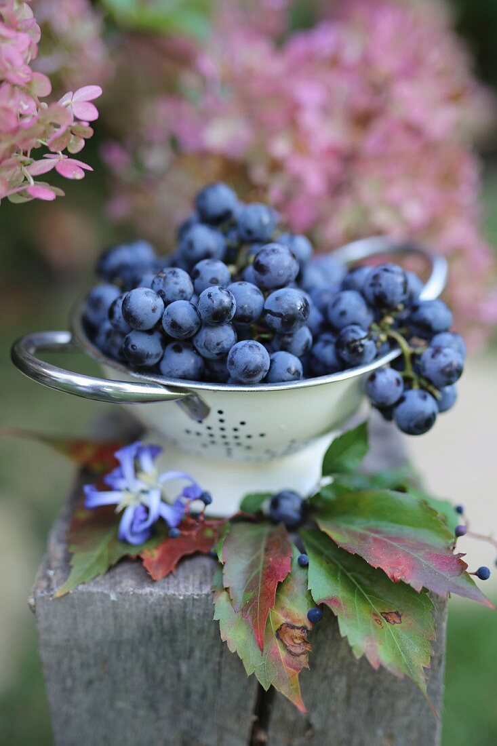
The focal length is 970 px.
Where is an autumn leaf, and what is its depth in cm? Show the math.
Pixel: (399, 539)
Endpoints: (331, 500), (489, 602)
Span in the image = √((489 - 331)² + (602 - 500)²) = 188 px
Real span ≈ 7.6 cm
Depth = focal length · real span / span in the image = 970 · 7.6 / 188 = 39.2 cm
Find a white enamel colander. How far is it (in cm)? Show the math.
Pixel: (230, 412)
Endpoints: (30, 377), (397, 352)
Span in the image = √((397 - 30)² + (377 - 352)²) = 368 px
Real span ≈ 15.6 cm
Depth = focal length · real span / span in the image = 970 · 15.6 / 368 = 41.1 cm
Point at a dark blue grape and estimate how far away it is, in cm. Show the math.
Pixel: (430, 318)
Endpoints: (409, 323), (451, 313)
Span in the image = √((451 - 409)² + (323 - 313)²) = 43 px
Real span ≈ 1.9 cm
Depth = focal length · real span / span in the image = 970 · 1.9 / 43 = 42.9 cm
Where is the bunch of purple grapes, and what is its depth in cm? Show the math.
Pixel: (272, 314)
Endpoints: (99, 272), (464, 356)
Span in the image = √((464 - 99)² + (356 - 272)²) = 375 px
Real span ≈ 15.5 cm
Depth = focal length · real span / span in the image = 970 · 15.5 / 375 = 40.1 cm
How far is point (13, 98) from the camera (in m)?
0.34
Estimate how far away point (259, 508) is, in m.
0.43
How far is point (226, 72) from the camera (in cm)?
54.4
